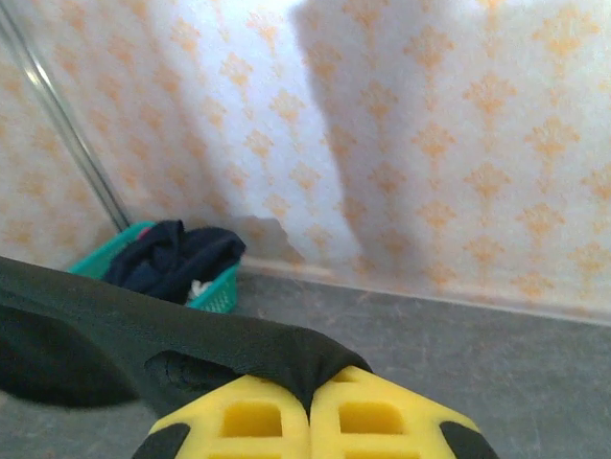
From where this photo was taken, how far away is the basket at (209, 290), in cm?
68.8
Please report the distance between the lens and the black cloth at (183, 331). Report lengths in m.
0.103
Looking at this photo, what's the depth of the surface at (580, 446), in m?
0.472
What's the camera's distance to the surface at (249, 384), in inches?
3.0
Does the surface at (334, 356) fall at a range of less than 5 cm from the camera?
no
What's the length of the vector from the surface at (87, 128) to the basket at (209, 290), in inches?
17.8
